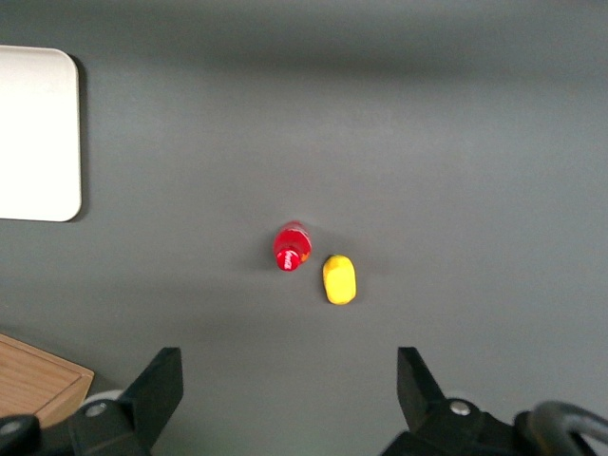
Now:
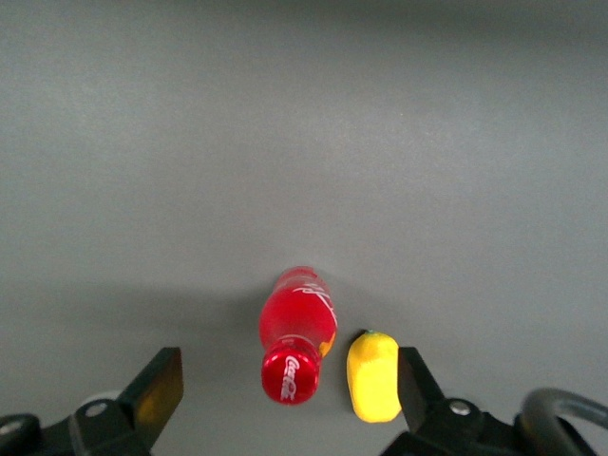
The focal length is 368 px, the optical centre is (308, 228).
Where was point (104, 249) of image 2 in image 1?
[178, 219]
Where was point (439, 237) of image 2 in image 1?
[372, 198]
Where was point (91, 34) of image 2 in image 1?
[159, 92]
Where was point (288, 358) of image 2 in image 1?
[286, 252]
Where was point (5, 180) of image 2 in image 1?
[117, 183]
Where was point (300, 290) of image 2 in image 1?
[292, 230]
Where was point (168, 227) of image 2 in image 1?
[214, 203]
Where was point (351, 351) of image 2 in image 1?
[324, 267]
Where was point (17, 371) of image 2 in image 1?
[135, 292]
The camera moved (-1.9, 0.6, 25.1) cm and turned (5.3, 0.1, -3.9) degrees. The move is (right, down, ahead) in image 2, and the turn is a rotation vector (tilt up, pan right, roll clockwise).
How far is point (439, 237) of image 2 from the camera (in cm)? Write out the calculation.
Same point in image 1: (372, 198)
Lens distortion: small
With the camera's turn undone = (372, 198) rotated by (-5.3, -0.1, 3.9) degrees = (372, 236)
Shift in x = 372 - 439 = -67 px
Pixels from centre = 372 - 308 = 64 px
Depth = (focal length · move right - pixels from centre · move ahead) / shift = (368 · (-1.9) - 64 · 25.1) / (-67) = (-699.2 - 1606.4) / (-67) = -2305.6 / (-67) = 34.4 cm
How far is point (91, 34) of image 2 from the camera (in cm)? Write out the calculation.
Same point in image 1: (159, 92)
Lens distortion: small
With the camera's turn undone = (159, 92) rotated by (-5.3, -0.1, 3.9) degrees = (171, 120)
Shift in y = 120 - 34 = 86 px
Pixels from centre = 120 - 228 = -108 px
Depth = (focal length · move down - pixels from centre · move ahead) / shift = (368 · 0.6 - (-108) · 25.1) / 86 = (220.8 - (-2710.8)) / 86 = 2931.6 / 86 = 34.1 cm
